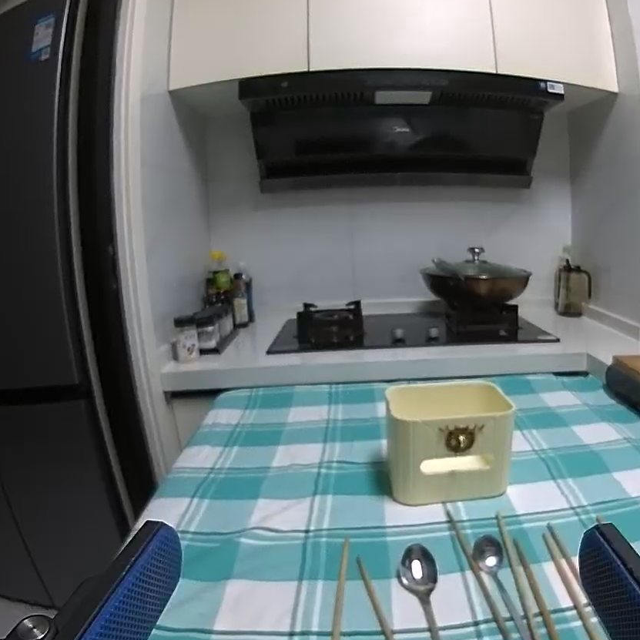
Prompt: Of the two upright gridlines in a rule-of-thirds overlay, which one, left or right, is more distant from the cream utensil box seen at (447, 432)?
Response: left

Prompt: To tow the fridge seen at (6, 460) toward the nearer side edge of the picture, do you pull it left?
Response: yes

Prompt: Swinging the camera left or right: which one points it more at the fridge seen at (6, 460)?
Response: left

